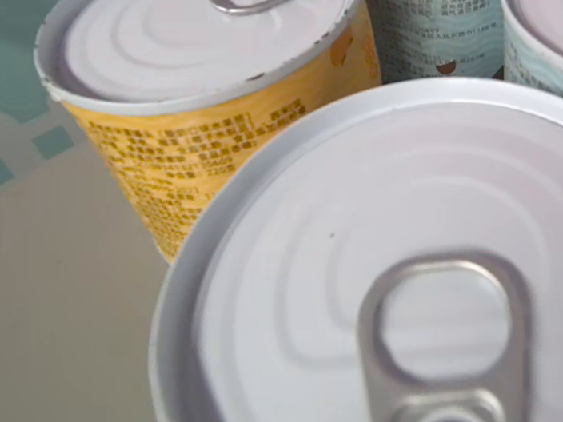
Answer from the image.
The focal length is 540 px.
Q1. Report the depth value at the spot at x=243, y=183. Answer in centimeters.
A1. 9.5 cm.

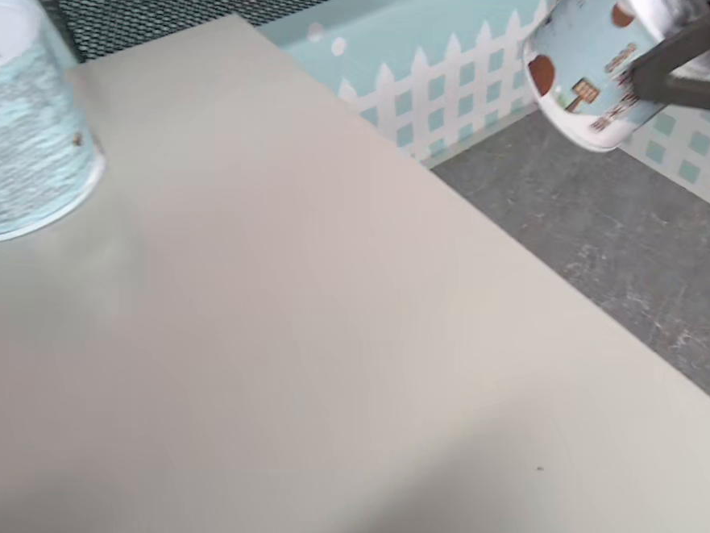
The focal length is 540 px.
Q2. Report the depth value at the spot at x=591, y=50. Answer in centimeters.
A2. 23.1 cm.

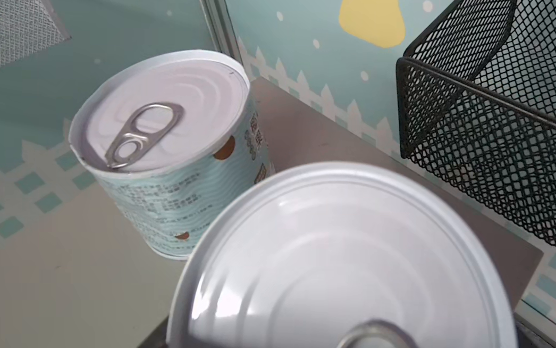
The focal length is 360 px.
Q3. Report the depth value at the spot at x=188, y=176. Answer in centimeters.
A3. 14.8 cm.

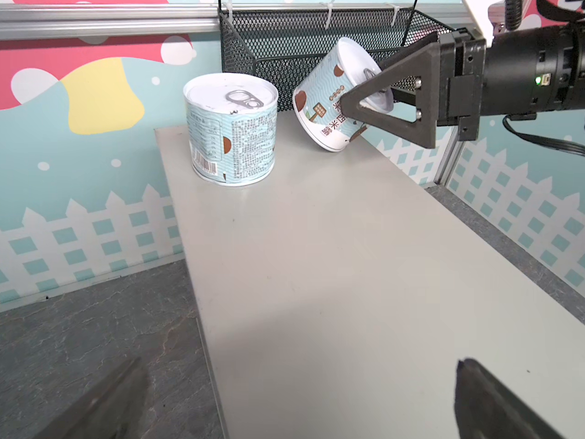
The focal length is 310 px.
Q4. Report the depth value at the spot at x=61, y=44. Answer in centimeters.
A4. 40.3 cm.

